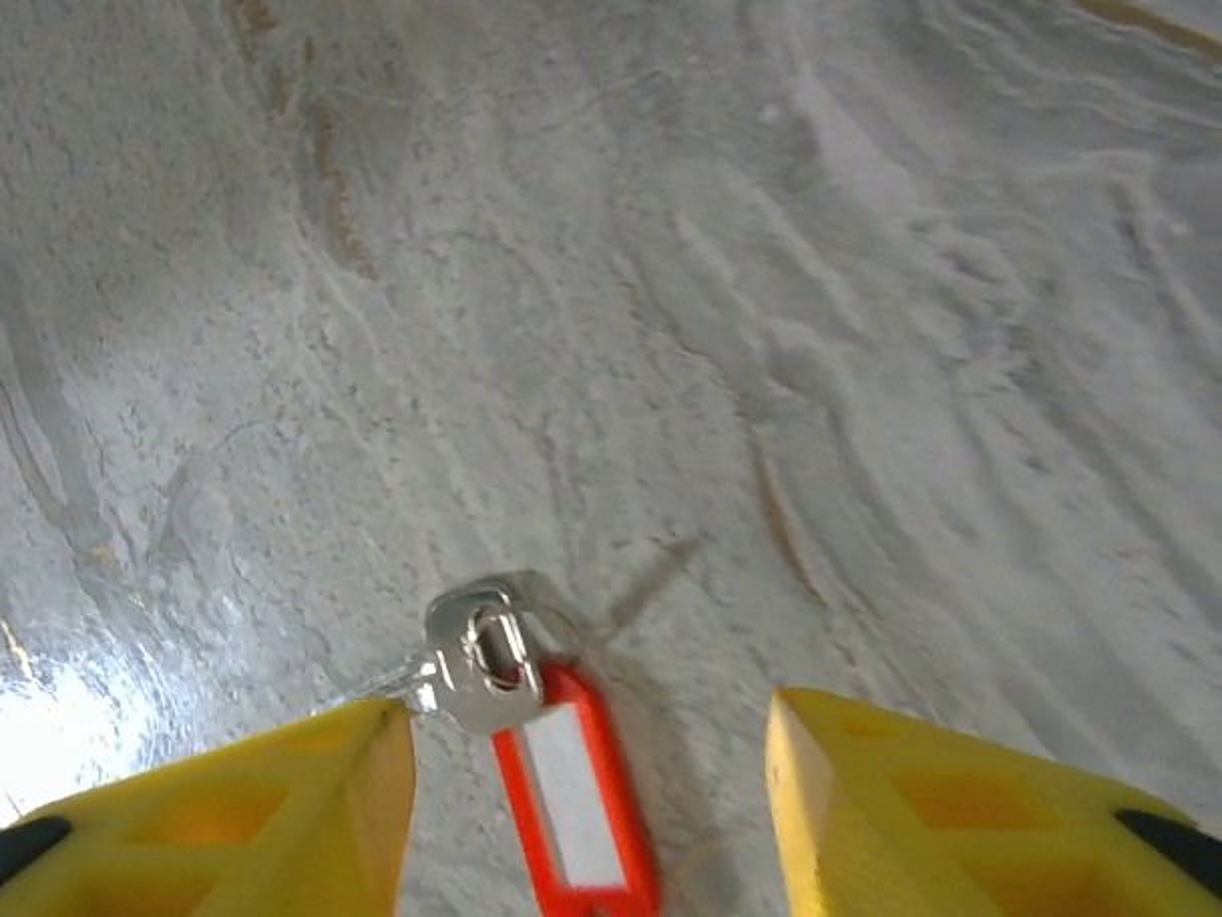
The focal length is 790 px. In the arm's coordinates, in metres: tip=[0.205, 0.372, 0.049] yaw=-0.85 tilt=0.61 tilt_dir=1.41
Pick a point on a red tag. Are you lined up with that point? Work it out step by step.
Red tag: at (575, 797)
Where the gripper would land, going straight down: (672, 664)
Error right in the picture ~ -0.017 m
Error up in the picture ~ -0.024 m
Picture right, in the arm's axes = (cos(yaw), sin(yaw)) = (cos(-0.85), sin(-0.85)) = (0.660, -0.751)
Picture up, in the arm's axes = (-sin(yaw), cos(yaw)) = (0.751, 0.660)
Move = error right * picture right + error up * picture up = -0.017 * (0.660, -0.751) + (-0.024) * (0.751, 0.660) = (-0.029, -0.003) m
New position = tip + move = (0.205, 0.372) + (-0.029, -0.003) = (0.176, 0.369) m
Distance to move = sqrt((-0.029)**2 + (-0.003)**2) = 0.029 m
Lined up (within 0.02 m)? 0.029 >= 0.02, so no
